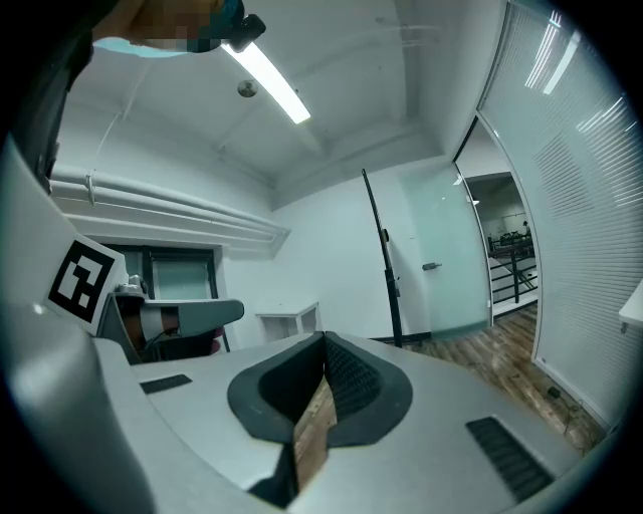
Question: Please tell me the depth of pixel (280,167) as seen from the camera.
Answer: 2.67 m

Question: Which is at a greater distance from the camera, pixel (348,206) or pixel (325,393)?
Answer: pixel (348,206)

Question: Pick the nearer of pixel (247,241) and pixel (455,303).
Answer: pixel (455,303)

